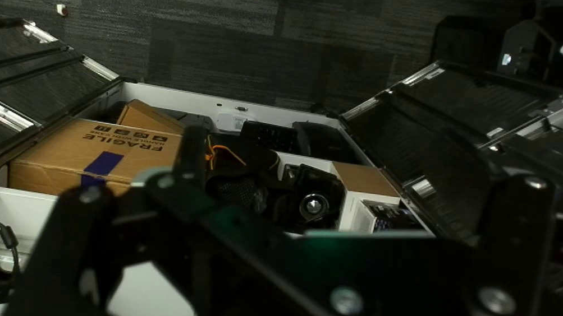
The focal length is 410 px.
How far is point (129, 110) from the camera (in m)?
0.952
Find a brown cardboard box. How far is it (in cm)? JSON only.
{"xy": [141, 116], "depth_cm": 94.5}
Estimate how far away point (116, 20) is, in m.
1.198
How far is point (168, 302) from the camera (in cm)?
76.6
